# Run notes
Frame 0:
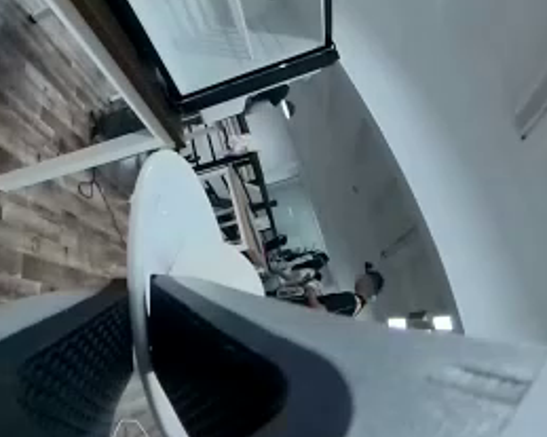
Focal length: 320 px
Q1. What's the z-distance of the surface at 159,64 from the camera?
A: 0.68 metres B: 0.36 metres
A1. A

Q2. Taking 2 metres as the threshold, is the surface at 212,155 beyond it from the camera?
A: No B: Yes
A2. B

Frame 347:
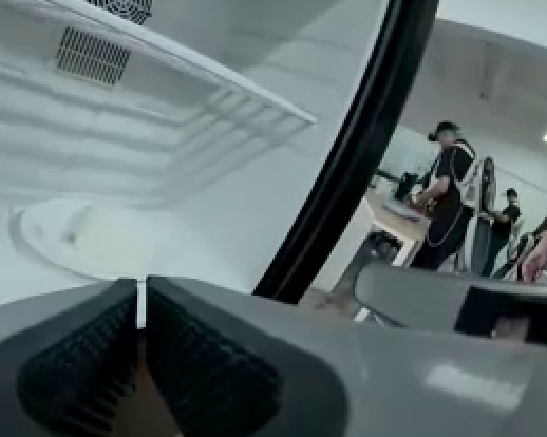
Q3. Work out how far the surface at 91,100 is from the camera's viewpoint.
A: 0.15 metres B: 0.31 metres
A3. B

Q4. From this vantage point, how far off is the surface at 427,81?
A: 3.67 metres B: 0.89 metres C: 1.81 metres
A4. A

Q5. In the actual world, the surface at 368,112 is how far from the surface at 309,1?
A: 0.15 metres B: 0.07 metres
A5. A

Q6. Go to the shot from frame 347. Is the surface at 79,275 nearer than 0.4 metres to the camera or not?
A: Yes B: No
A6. A

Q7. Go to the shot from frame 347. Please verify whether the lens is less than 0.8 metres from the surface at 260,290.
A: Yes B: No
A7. A

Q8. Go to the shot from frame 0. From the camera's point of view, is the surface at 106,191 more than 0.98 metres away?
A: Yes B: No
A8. A

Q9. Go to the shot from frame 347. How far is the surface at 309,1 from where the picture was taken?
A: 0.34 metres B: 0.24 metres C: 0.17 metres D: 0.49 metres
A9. A

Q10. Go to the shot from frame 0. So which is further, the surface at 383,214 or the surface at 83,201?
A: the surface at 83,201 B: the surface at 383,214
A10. B

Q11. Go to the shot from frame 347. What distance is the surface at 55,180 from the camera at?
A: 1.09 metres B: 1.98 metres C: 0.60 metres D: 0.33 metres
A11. D

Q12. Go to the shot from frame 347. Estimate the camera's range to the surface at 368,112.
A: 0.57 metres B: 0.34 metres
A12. B

